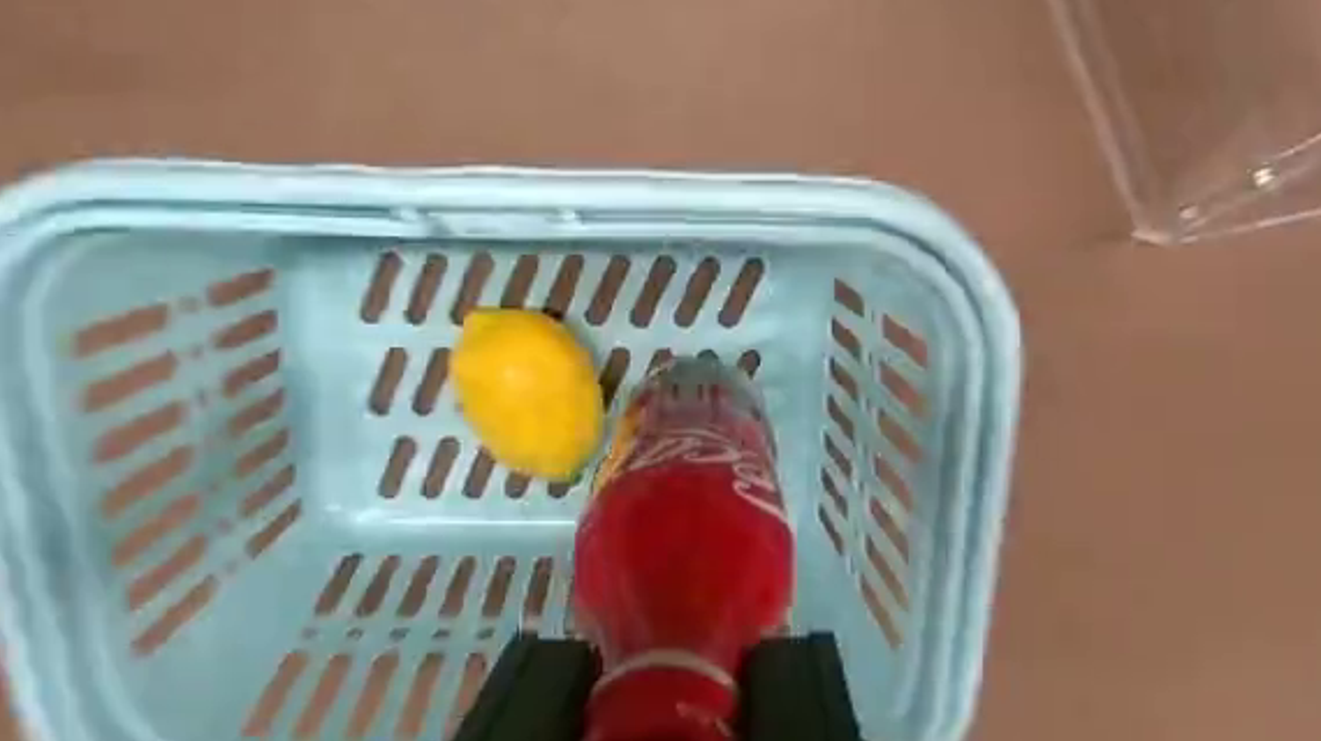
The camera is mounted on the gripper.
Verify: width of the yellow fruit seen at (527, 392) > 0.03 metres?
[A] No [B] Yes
[B]

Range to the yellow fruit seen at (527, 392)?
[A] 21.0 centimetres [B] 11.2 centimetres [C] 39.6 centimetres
[C]

